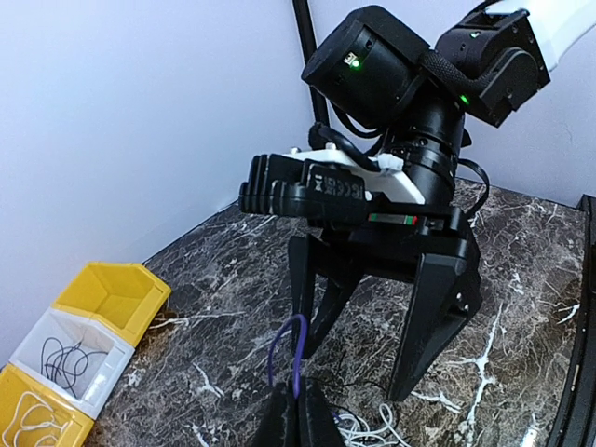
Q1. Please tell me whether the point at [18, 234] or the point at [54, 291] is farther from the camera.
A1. The point at [54, 291], it's more distant.

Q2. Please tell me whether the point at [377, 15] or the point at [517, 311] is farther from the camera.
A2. The point at [517, 311], it's more distant.

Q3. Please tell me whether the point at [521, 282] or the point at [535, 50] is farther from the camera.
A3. The point at [521, 282], it's more distant.

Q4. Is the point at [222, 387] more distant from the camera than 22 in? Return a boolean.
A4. false

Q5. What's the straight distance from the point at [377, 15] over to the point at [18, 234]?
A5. ~24.5 in

